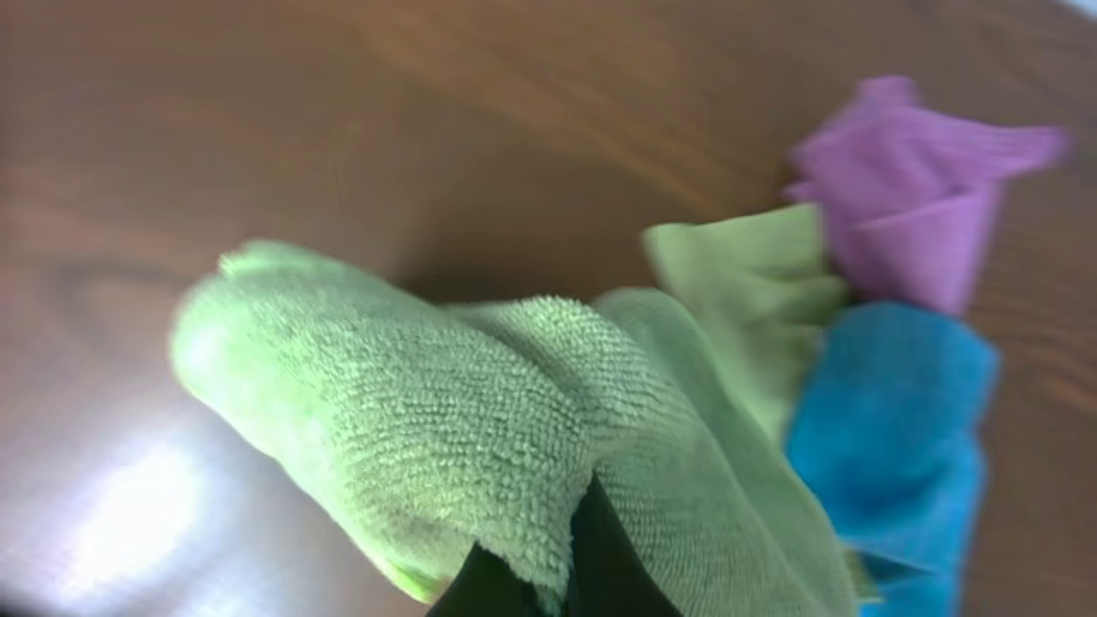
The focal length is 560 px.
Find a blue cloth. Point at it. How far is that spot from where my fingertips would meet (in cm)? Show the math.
Where the fingertips would meet: pixel (542, 510), depth ≈ 9.5 cm
Blue cloth: pixel (885, 456), depth ≈ 32.9 cm
Forward = object depth - fingertip depth = 32.9 - 9.5 = 23.4 cm
Right of the fingertips ≈ 20.4 cm
Down from the fingertips ≈ 5.5 cm
Total distance = √(forward² + right² + down²) = √(23.4² + 20.4² + 5.5²) = 31.5 cm
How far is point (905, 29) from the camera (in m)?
0.46
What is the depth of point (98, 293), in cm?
32.6
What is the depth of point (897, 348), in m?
0.35
